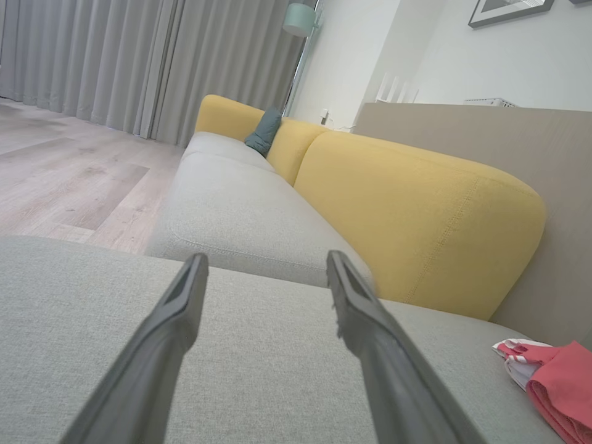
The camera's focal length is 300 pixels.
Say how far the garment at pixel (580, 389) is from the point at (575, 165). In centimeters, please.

approximately 62.5 cm

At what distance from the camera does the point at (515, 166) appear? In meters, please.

approximately 0.931 m

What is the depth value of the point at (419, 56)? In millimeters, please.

approximately 1902 mm

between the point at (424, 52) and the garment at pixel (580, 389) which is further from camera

the point at (424, 52)

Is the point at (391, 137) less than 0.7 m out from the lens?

no

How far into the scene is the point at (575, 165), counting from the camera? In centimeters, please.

approximately 78.6 cm

